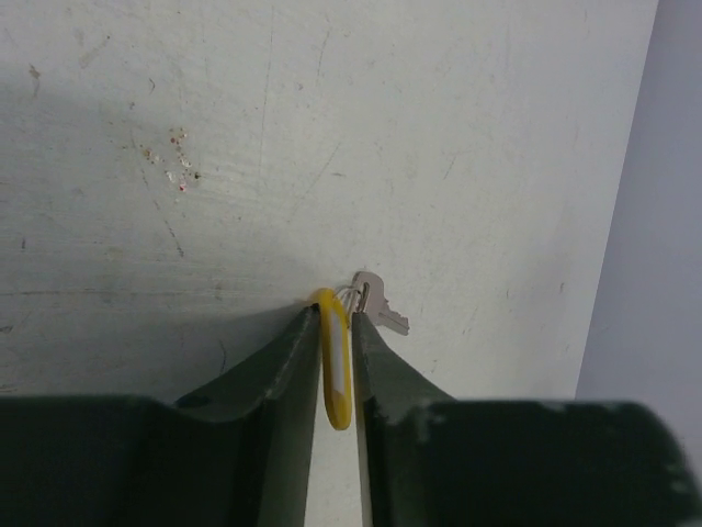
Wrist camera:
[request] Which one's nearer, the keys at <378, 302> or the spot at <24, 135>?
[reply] The spot at <24, 135> is closer to the camera.
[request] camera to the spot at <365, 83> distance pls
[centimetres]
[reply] Somewhere near 15.4 cm.
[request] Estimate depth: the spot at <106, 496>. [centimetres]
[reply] Depth: 3.0 cm.
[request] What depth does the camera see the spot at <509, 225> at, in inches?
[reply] It's roughly 11.1 in from the lens.
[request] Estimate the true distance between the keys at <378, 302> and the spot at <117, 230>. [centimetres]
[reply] ~10.9 cm
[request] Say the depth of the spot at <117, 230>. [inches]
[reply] Its depth is about 3.9 in.
